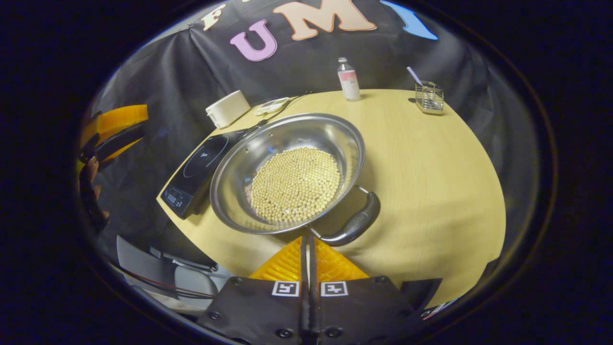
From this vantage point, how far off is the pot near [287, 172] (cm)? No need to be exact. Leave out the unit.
30

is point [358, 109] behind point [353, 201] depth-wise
yep

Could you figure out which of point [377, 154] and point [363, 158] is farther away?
point [377, 154]

